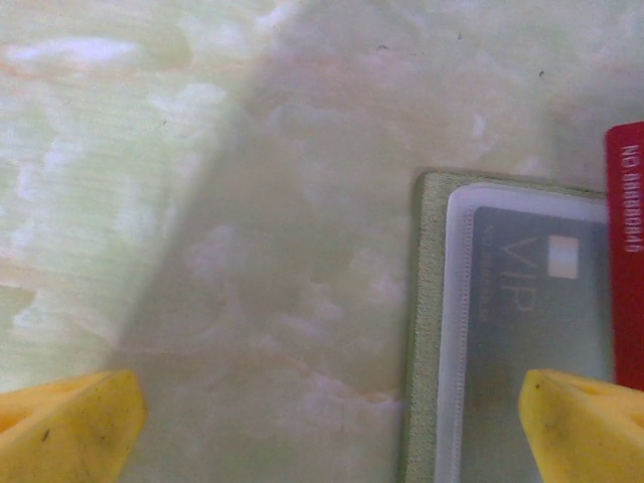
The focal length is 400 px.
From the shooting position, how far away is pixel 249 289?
0.101m

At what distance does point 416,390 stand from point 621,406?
0.151 feet

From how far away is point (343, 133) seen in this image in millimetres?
110

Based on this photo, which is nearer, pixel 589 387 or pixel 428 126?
pixel 589 387

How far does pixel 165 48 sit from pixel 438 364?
0.112 meters

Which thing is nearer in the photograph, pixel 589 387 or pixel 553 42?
pixel 589 387

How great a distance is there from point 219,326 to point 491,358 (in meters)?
0.074

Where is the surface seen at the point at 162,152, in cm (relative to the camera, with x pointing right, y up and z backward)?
(-4.1, 2.3, -10.1)

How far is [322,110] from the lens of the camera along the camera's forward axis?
10.9 centimetres

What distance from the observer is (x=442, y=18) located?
0.390 feet

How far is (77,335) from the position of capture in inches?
3.67

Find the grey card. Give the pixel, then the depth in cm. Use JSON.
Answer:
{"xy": [533, 302], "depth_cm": 11.3}

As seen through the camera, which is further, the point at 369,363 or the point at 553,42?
the point at 553,42

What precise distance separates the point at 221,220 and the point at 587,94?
0.120 metres

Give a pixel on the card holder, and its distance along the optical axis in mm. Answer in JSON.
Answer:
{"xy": [428, 332], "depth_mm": 107}

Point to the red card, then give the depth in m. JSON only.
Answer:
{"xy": [626, 252], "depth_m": 0.106}

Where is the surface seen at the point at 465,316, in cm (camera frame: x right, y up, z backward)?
(4.0, -2.1, -10.9)

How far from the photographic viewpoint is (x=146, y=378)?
95 millimetres

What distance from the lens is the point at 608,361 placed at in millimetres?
114

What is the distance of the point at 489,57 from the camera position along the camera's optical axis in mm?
120
